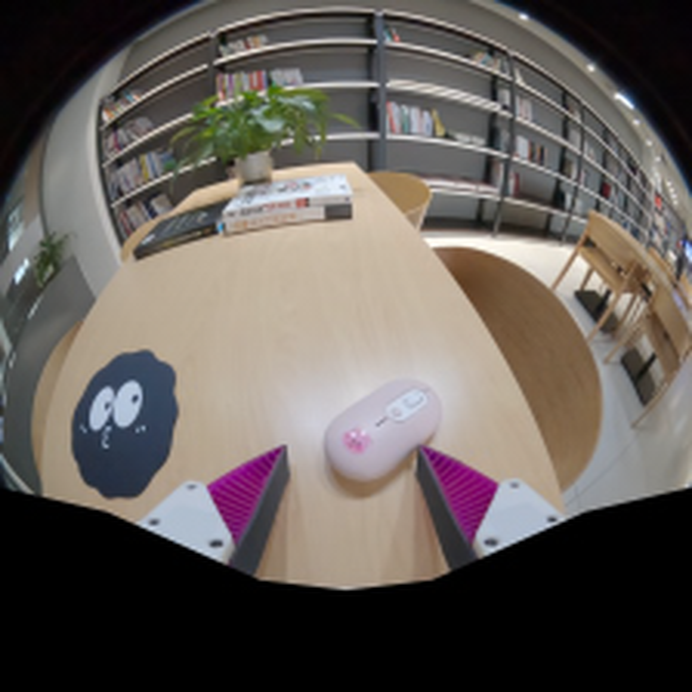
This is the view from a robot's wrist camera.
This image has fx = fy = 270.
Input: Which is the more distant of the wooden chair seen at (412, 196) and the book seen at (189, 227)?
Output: the wooden chair
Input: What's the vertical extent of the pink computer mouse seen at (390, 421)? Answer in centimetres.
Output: 3.9 cm
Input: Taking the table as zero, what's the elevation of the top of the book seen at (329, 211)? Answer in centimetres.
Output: 3.3 cm
